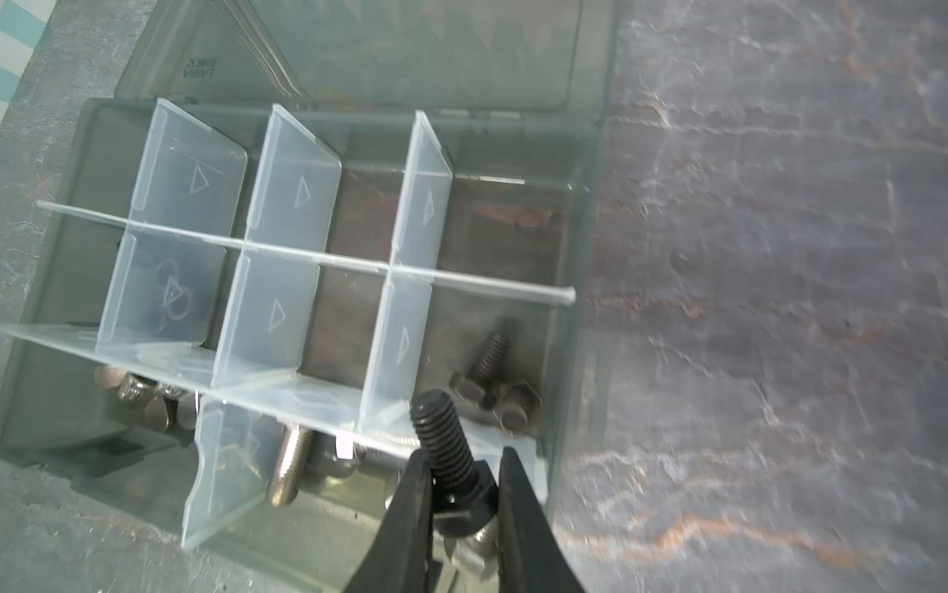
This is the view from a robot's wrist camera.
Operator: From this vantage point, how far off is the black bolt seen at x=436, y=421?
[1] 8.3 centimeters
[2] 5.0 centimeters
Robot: 1
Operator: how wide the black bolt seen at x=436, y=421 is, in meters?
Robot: 0.010 meters
